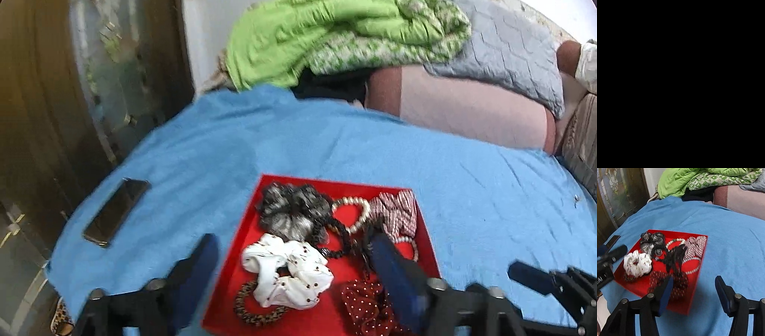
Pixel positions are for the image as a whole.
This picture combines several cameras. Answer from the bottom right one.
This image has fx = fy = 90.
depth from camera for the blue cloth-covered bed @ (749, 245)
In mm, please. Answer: 270
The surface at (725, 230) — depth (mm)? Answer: 343
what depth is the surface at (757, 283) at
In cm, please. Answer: 17.5
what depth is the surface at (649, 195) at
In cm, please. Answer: 100.8
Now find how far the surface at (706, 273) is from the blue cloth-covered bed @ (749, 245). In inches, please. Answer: 7.7
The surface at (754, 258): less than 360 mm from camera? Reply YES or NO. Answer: YES
